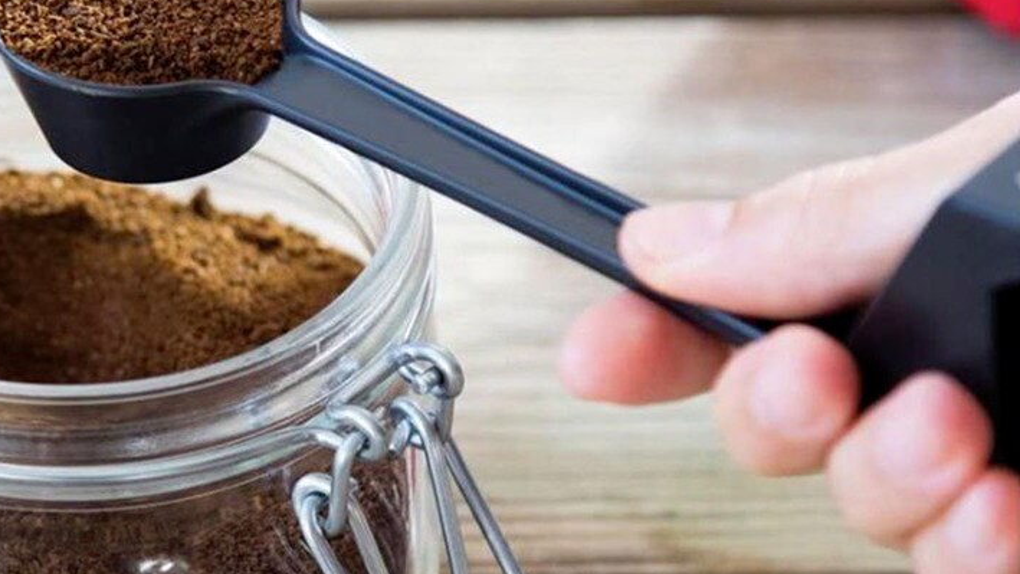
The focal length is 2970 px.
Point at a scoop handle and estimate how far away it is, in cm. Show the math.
Position in the image: (469, 164)
Edges: (284, 65), (763, 328)
Apparent span = √((763 - 284)² + (328 - 65)²) = 546 px
Actual span ≈ 8.4 cm
Distance = focal length · actual span / apparent span = 2970 · 8.4 / 546 = 45.7 cm
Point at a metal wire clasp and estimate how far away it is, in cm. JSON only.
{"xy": [445, 475], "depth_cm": 47.8}
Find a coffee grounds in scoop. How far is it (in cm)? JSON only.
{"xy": [143, 6], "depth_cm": 47.7}
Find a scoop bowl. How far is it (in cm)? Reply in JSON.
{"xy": [138, 111], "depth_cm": 46.5}
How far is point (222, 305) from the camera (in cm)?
51.4
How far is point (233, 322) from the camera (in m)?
0.512
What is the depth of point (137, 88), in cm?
46.2
